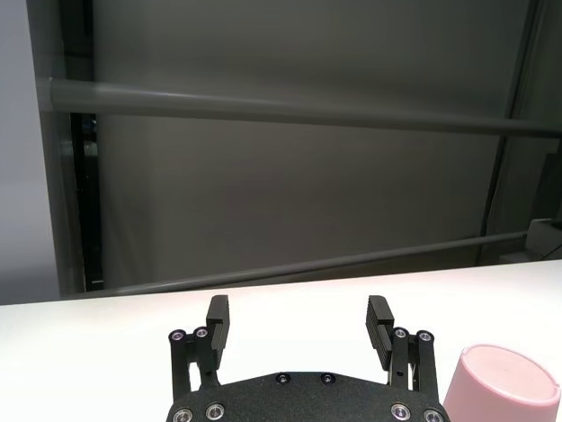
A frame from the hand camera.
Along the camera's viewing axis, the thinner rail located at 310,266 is 84.2 centimetres out.
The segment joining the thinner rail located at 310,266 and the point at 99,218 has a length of 50.6 centimetres.
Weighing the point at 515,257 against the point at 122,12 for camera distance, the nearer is the point at 122,12.
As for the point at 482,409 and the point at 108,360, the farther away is the point at 108,360.
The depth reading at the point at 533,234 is 114.9 centimetres.
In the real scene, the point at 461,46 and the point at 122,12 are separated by 97.6 centimetres, point to point.
